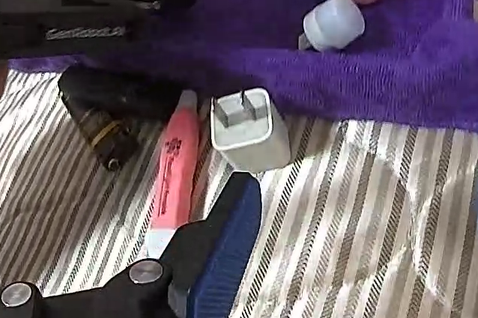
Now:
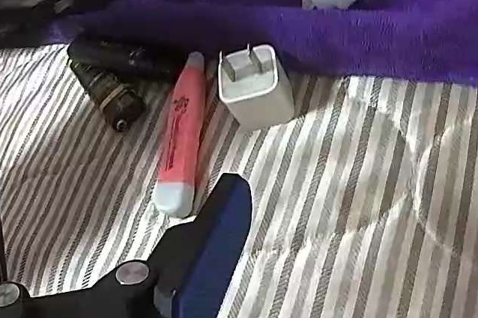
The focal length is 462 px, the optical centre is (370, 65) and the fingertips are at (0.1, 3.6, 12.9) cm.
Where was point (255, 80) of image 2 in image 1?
[248, 127]
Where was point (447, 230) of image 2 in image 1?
[448, 284]
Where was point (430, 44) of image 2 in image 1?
[432, 91]
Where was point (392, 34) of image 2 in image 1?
[393, 80]
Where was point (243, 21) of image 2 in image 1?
[236, 61]
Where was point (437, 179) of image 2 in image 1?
[438, 231]
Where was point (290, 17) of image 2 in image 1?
[285, 59]
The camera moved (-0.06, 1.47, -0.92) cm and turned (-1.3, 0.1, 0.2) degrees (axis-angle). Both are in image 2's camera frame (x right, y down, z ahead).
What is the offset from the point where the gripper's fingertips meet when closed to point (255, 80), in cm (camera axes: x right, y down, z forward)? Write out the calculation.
Same point in image 1: (248, 127)
Lens distortion: small
With the camera's turn undone = (248, 127) rotated by (1.3, -0.1, -0.2) degrees = (248, 117)
Parallax in y = 117 − 80 = 37 px
Pixels from centre = 117 − 65 = 52 px
Depth = (focal length × move down − pixels from centre × move ahead) ÷ parallax = (462 × 1.47 − 52 × (-0.92)) ÷ 37 = (679.14 − (-47.84)) ÷ 37 = 726.98 ÷ 37 = 19.6 cm
Right of the camera = (x − centre x) × depth ÷ focal length = (255 − 370) × 19.6 ÷ 462 = -4.9 cm
Down from the camera = (y − centre y) × depth ÷ focal length = (80 − 65) × 19.6 ÷ 462 = 0.6 cm
From the fingertips = (right, down, depth) − fingertips = (-4.9, 0.6, 19.6) − (0.1, 3.6, 12.9) = (-5.0, -3.0, 6.7) cm
Is that point where the fingertips would close? no
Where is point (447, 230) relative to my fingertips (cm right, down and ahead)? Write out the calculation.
Same point in image 1: (448, 284)
Lens distortion: too large to triangulate
Estimated depth ≈ 16.8 cm
Right of the camera ≈ 3.0 cm
Down from the camera ≈ 6.4 cm
From the fingertips = (right, down, depth) − fingertips = (3.0, 6.4, 16.8) − (0.1, 3.6, 12.9) = (2.9, 2.8, 3.9) cm
Is that point where the fingertips would close? no
